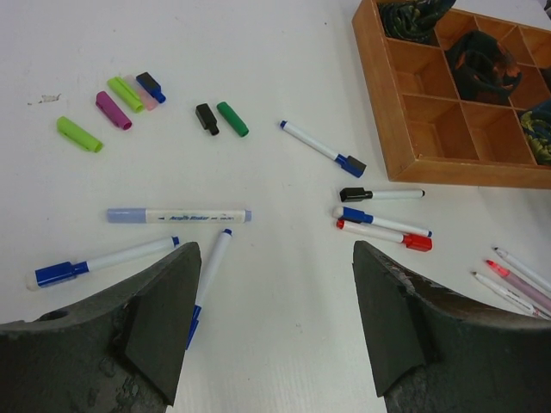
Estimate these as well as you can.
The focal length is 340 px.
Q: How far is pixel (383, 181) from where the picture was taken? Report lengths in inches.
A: 14.9
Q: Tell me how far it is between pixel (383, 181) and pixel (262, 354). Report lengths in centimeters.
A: 22.5
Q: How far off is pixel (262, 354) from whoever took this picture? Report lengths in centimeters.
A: 27.4
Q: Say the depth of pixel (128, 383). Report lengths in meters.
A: 0.078
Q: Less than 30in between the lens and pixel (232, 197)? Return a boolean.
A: true
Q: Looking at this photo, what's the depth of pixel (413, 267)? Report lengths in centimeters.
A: 34.5
